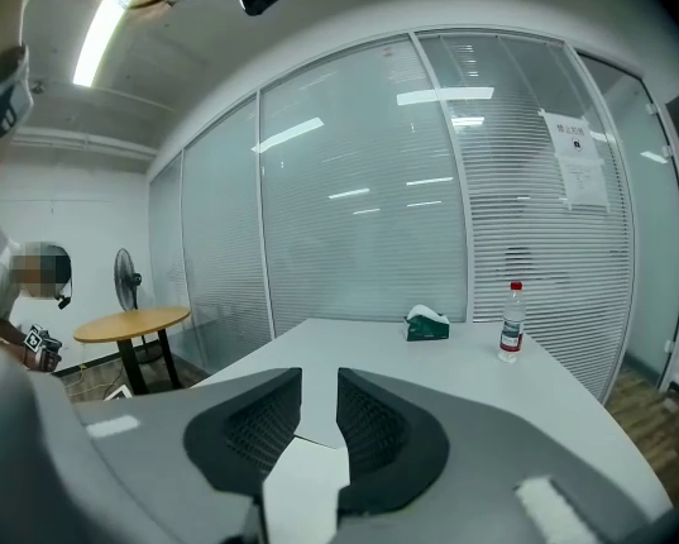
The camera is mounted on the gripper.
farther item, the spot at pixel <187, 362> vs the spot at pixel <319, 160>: the spot at pixel <187, 362>
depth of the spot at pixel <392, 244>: 85.5 cm
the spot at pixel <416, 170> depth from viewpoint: 78.0 cm
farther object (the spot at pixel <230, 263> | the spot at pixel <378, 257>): the spot at pixel <230, 263>
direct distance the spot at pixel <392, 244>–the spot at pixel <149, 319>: 175.7 cm
